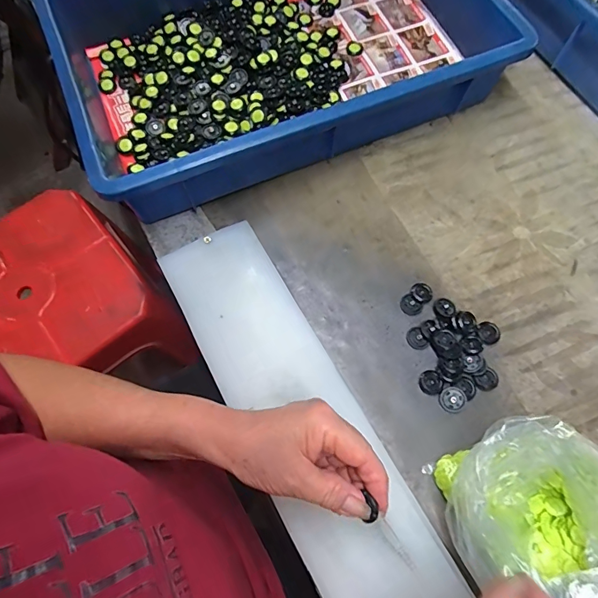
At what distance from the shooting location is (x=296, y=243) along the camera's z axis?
395mm

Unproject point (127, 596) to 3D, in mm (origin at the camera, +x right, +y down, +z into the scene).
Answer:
(-81, 141, 192)

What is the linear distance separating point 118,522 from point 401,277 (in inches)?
11.37

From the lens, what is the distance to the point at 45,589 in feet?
0.55

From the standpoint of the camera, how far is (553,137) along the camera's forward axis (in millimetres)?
429

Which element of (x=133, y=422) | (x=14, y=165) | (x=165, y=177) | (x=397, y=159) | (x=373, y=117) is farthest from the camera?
(x=14, y=165)

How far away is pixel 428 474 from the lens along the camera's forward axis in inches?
12.50

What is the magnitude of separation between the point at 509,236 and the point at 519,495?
23.1 centimetres

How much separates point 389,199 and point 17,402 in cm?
35.3

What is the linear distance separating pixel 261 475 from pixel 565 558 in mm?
230

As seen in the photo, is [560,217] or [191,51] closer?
[560,217]

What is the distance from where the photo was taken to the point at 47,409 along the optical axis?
10.62 inches

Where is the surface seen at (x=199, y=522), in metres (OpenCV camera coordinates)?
(-0.067, 0.150, 0.272)

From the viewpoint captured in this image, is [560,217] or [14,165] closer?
[560,217]

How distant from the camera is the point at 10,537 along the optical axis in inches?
6.74

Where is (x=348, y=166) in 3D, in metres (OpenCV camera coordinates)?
(0.052, -0.139, 0.425)

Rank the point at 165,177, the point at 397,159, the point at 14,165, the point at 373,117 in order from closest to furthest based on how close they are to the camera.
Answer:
the point at 165,177 < the point at 373,117 < the point at 397,159 < the point at 14,165

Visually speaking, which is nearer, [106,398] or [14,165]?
[106,398]

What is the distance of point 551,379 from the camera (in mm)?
344

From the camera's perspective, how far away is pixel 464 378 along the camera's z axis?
340 mm

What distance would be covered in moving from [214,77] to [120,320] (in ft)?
1.07

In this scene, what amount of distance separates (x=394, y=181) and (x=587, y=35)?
0.23 meters

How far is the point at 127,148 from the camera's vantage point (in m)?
0.42
